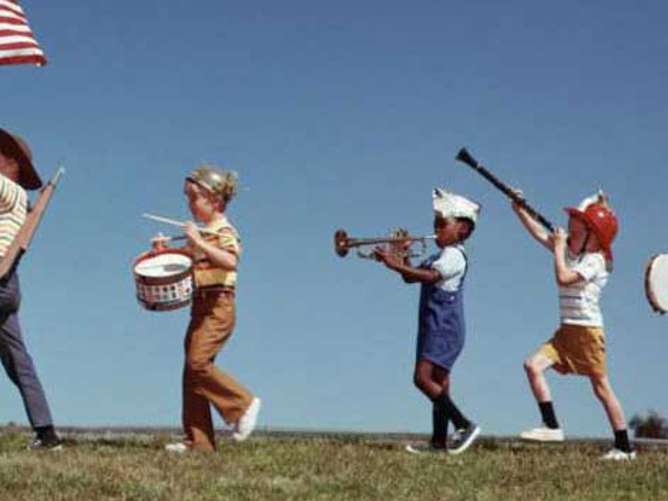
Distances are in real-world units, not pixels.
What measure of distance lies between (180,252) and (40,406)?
163 centimetres

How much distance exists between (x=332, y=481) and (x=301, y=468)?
712 millimetres

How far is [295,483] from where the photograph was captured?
989 centimetres

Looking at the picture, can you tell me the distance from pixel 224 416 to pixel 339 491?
7.64ft

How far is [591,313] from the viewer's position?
12.9 metres

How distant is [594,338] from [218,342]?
3223 millimetres

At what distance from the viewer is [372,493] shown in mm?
9680

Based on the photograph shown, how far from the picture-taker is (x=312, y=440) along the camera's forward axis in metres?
13.9

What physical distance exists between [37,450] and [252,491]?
2667mm

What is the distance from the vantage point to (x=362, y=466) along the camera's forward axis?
1098 centimetres

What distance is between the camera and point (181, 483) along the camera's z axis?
31.5 ft

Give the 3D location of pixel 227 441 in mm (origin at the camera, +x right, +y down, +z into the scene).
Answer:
(-915, 1639, 12948)

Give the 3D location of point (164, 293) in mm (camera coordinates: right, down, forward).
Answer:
(-1284, 330, 11432)

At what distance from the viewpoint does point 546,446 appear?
14.3 metres

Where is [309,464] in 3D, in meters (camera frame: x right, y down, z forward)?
(-0.18, 1.54, 10.94)

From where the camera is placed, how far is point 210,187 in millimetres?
11888

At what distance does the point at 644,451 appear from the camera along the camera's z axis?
46.2ft

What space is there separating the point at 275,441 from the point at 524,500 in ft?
12.9

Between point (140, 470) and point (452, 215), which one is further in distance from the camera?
point (452, 215)

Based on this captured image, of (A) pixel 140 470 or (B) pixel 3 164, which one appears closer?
(A) pixel 140 470
